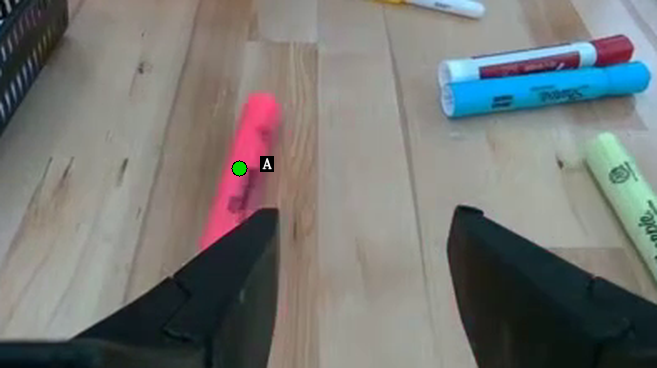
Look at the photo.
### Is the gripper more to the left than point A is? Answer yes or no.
no

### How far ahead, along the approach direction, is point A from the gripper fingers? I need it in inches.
5.2 inches

